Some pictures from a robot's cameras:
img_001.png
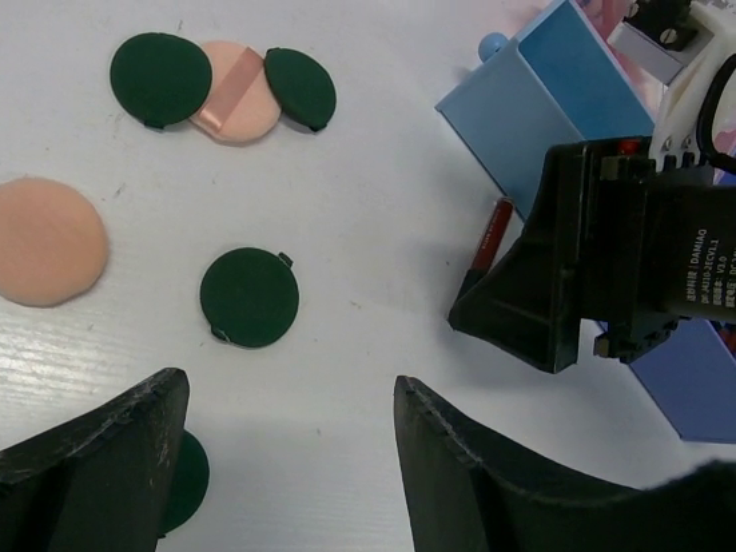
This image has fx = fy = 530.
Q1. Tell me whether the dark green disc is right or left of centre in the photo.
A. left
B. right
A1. A

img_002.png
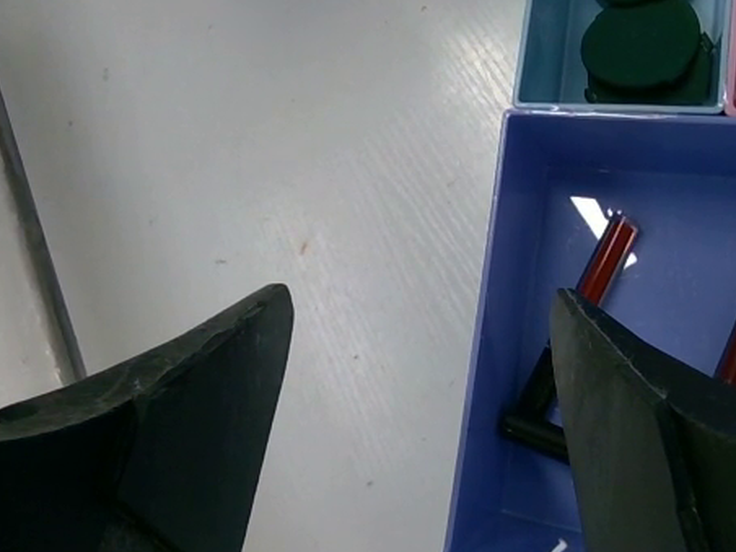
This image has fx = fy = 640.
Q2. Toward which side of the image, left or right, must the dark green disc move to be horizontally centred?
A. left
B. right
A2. A

